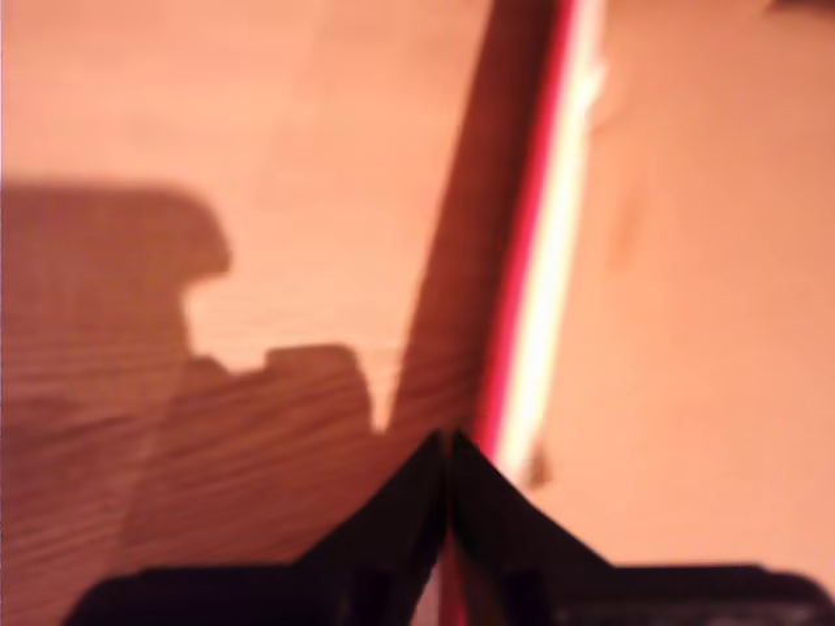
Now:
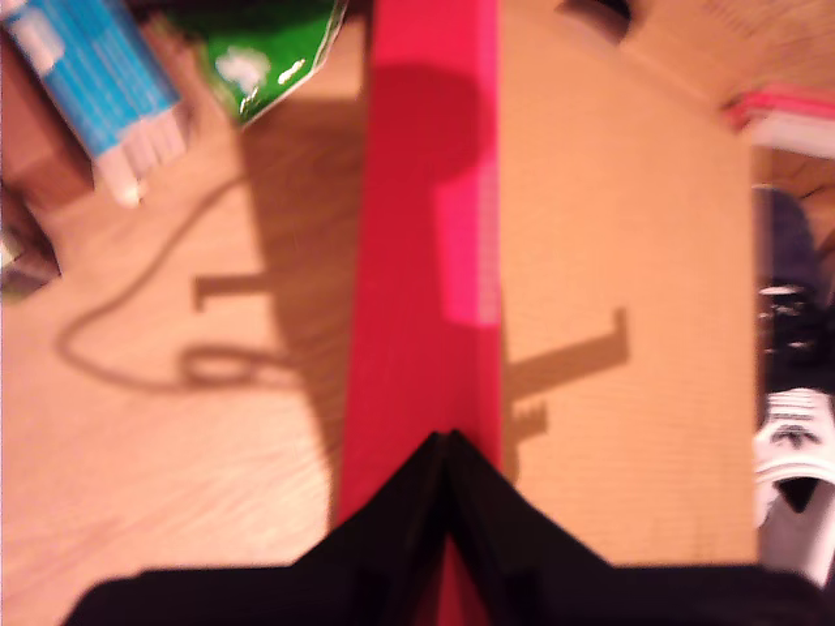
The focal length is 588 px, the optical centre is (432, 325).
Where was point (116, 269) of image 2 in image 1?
out of view
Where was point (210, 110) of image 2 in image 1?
out of view
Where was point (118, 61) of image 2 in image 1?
out of view
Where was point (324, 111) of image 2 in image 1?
out of view
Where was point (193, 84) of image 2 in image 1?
out of view
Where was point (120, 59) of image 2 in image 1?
out of view
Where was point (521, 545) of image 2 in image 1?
on the gripper
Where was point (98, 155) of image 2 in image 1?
out of view
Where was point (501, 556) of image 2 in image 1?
on the gripper
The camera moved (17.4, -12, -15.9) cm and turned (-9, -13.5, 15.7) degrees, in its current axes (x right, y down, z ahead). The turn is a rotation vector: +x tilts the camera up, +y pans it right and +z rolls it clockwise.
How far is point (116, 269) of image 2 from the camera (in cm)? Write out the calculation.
In image 1: out of view, so can't triangulate
Estimated depth: about 37.9 cm
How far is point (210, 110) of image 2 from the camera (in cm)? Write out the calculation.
In image 1: out of view, so can't triangulate
Estimated depth: about 39.9 cm
